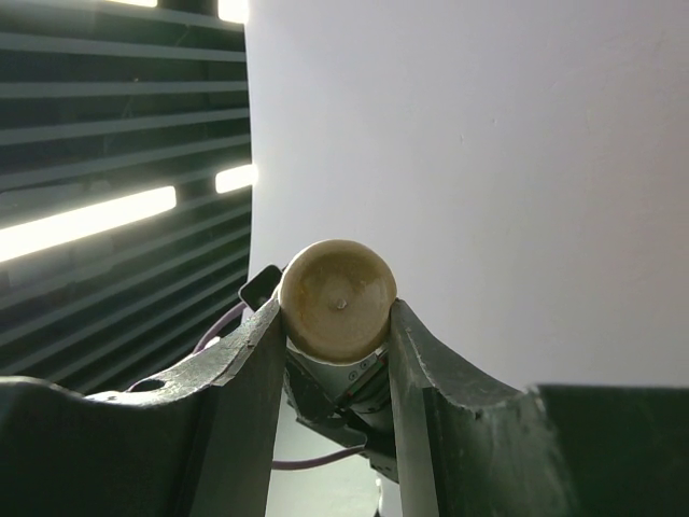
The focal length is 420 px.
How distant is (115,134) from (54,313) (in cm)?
89.7

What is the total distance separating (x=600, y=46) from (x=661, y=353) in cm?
41.7

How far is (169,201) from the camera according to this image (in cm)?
224.4

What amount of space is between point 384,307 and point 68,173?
213.3 centimetres

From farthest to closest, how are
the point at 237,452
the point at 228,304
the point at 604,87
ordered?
the point at 228,304 > the point at 604,87 > the point at 237,452

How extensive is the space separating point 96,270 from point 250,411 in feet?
7.74

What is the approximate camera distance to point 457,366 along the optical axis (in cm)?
8.6

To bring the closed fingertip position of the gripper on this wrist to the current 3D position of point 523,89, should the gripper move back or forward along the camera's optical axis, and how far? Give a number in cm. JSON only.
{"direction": "forward", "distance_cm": 39.8}

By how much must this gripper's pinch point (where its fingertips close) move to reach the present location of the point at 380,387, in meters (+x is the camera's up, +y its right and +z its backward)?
(-0.071, 0.025, -0.140)

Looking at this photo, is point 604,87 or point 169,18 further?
point 169,18

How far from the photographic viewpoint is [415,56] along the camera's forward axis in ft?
1.93

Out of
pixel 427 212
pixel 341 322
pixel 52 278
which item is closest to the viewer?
pixel 341 322

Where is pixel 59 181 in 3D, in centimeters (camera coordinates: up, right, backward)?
(32.3, -126.8, -181.4)

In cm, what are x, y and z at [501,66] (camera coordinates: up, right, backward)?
(24.8, 19.4, -54.9)

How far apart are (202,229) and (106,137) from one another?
0.82 meters

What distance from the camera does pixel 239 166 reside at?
271.4 cm

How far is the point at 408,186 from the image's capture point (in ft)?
2.18

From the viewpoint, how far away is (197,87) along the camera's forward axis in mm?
2214

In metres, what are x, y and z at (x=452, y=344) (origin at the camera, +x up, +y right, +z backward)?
(-0.152, 0.173, -0.730)

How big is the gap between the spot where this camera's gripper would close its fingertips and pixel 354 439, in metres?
0.24

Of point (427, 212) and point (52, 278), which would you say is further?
point (52, 278)

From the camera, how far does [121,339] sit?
2.32m

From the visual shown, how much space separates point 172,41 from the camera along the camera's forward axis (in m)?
2.06

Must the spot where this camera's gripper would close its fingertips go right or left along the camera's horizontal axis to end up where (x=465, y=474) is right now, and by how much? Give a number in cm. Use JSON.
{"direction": "right", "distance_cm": 1.9}

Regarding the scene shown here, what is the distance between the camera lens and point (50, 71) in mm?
1666

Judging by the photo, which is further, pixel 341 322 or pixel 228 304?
pixel 228 304

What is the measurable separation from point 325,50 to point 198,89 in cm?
185.0
